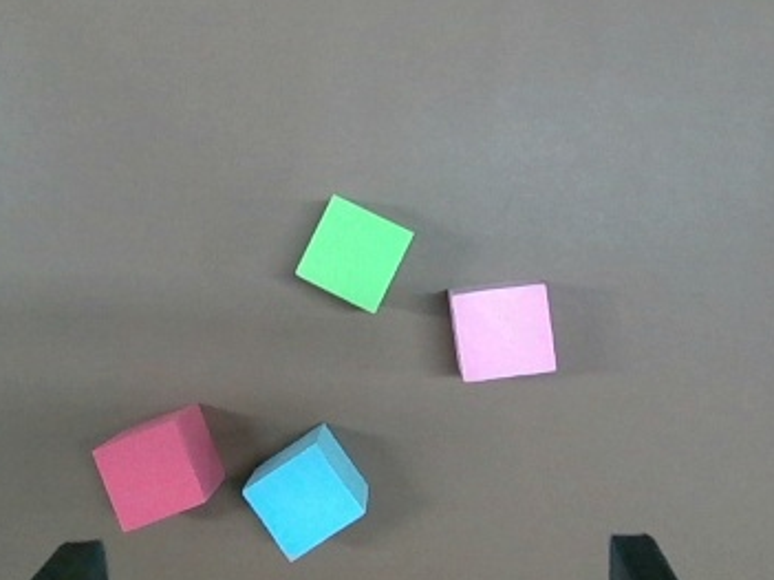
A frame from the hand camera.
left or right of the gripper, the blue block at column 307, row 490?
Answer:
For the blue block at column 307, row 490, it's left.
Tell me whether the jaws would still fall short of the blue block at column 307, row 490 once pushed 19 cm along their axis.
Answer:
yes
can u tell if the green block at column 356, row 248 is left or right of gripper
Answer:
Confirmed: left.
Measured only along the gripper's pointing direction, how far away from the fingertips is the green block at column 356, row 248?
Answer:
40.4 cm from the fingertips.
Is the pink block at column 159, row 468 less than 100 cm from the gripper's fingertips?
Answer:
yes
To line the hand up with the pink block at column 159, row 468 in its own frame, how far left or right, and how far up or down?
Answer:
Shift 15.7 cm to the left and 13.9 cm down.
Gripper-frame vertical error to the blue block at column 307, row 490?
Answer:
The TCP, moving up or down in gripper coordinates to center on the blue block at column 307, row 490, needs to go 15.2 cm down.
